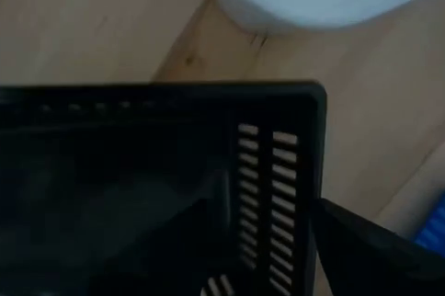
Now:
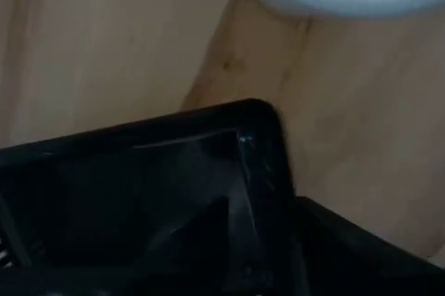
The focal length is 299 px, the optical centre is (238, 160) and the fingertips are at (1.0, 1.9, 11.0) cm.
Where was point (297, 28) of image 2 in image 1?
[252, 42]
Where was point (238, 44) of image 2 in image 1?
[202, 44]
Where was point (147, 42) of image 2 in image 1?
[120, 25]
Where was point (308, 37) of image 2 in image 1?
[262, 50]
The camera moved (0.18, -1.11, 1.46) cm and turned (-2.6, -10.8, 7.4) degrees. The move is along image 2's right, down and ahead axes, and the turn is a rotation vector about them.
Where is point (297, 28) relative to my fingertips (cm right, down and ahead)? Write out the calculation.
Match in image 1: (252, 42)
Lens distortion: small
Without the rotation = (252, 42) rotated by (2.6, 10.8, -7.4) degrees = (293, 19)
Disparity in y = 19 − 28 = -9 px, too small to triangulate
Depth by eye ≈ 11.1 cm
Right of the camera = (x − centre x) × depth / focal length = (297 − 238) × 11.1 / 299 = 2.2 cm
Down from the camera = (y − centre y) × depth / focal length = (28 − 160) × 11.1 / 299 = -4.9 cm
From the fingertips = (right, down, depth) − fingertips = (2.2, -4.9, 11.1) − (1.0, 1.9, 11.0) = (1.2, -6.8, 0.1) cm
Is that point where the fingertips would close? no
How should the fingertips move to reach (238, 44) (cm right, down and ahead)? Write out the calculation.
Match in image 1: (202, 44)
Lens distortion: small
Without the rotation = (202, 44) rotated by (2.6, 10.8, -7.4) degrees = (243, 31)
Disparity in y = 31 − 44 = -13 px
Pixels from centre = 31 − 160 = -129 px
Depth = (focal length × move down − pixels from centre × move ahead) / disparity = (299 × (-1.11) − (-129) × 1.46) / (-13) = (-331.89 − (-188.34)) / (-13) = -143.55 / (-13) = 11.0 cm
Right of the camera = (x − centre x) × depth / focal length = (238 − 238) × 11.0 / 299 = 0.0 cm
Down from the camera = (y − centre y) × depth / focal length = (44 − 160) × 11.0 / 299 = -4.3 cm
From the fingertips = (right, down, depth) − fingertips = (0.0, -4.3, 11.0) − (1.0, 1.9, 11.0) = (-1.0, -6.2, 0.0) cm
Is that point where the fingertips would close? no
